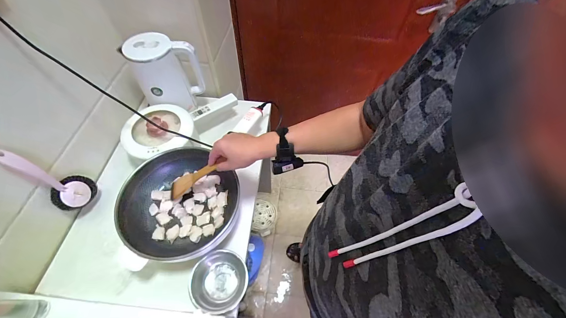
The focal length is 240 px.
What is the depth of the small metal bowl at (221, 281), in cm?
55.8
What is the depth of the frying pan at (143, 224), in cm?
58.2
